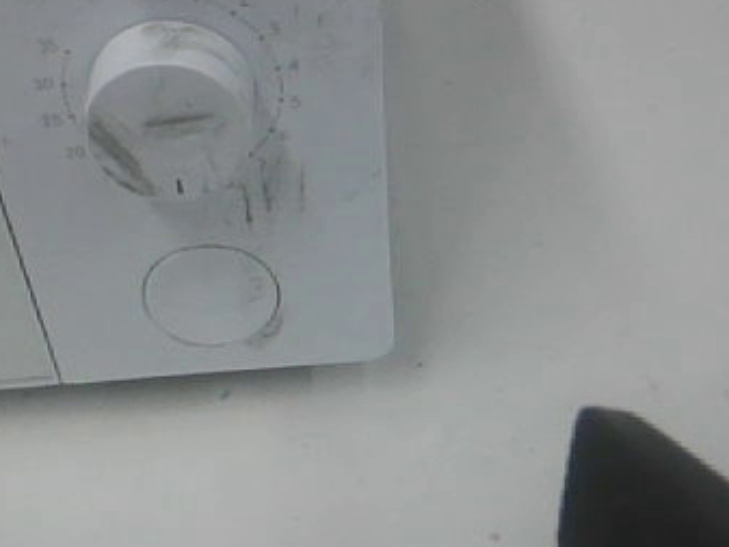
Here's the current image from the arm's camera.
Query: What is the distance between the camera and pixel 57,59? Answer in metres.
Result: about 0.230 m
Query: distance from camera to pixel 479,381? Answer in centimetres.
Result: about 31.6 cm
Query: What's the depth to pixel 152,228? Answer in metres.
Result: about 0.262 m
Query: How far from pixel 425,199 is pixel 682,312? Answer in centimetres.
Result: about 9.4 cm
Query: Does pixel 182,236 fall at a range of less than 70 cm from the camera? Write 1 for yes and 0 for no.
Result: 1
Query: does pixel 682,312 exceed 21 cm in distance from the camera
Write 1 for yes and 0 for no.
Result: 1
